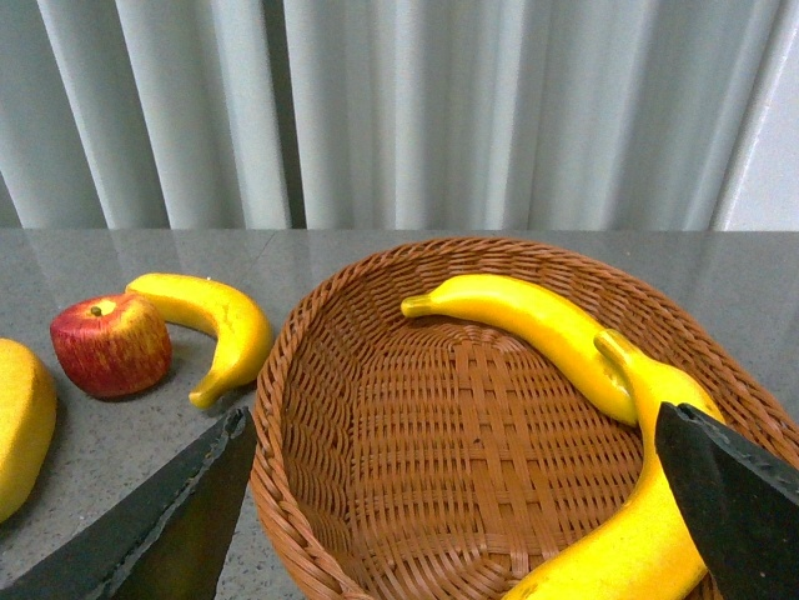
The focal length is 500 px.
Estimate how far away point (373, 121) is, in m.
0.601
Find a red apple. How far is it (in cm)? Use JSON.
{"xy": [112, 344], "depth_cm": 32.1}
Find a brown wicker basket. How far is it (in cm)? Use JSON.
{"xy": [431, 459], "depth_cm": 28.4}
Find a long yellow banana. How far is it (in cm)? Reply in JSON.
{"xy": [212, 306], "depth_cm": 38.2}
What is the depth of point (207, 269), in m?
0.527
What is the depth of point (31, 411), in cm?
28.4
